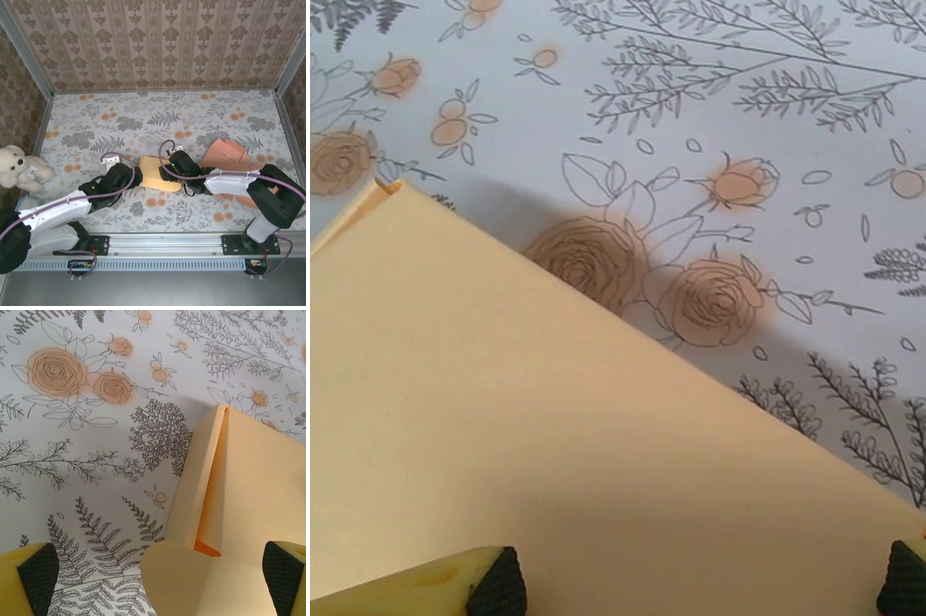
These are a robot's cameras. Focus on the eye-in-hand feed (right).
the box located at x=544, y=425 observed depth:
11 cm
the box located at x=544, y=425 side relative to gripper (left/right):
Left
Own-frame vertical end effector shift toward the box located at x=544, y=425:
Up
